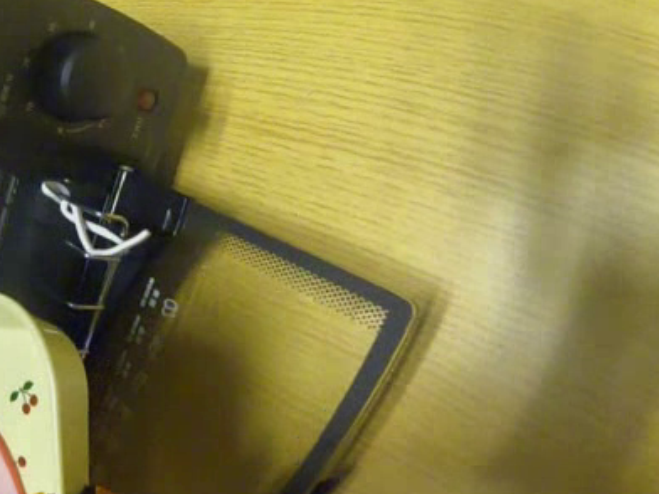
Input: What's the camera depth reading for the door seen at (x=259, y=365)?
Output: Approximately 7.2 inches.
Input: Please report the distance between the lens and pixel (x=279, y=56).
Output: The depth is 9.2 inches.
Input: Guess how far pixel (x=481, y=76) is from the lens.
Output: 7.8 inches or so.
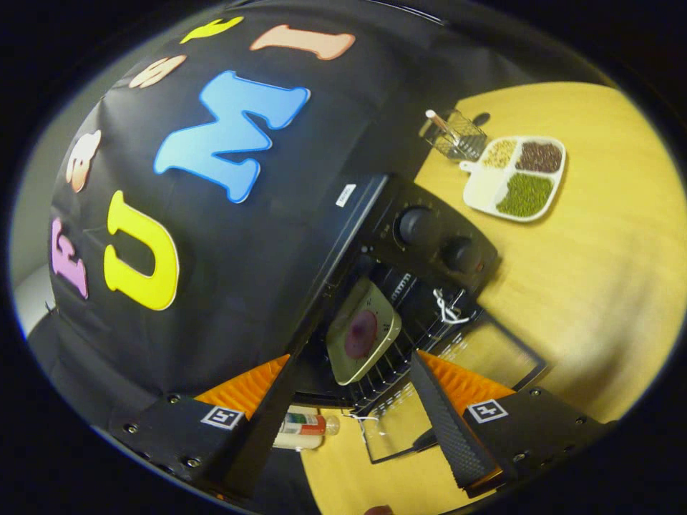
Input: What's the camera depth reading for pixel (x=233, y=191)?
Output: Approximately 16.0 inches.
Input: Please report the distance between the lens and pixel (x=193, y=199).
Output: The depth is 15.4 inches.
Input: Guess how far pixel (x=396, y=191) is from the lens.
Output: 6.8 inches or so.
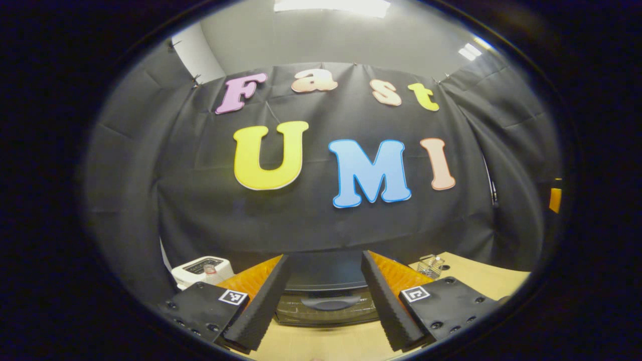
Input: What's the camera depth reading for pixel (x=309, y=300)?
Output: Approximately 9.6 inches.
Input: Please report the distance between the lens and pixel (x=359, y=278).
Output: The depth is 11.7 inches.
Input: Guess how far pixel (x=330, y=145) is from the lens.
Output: 27.0 inches or so.
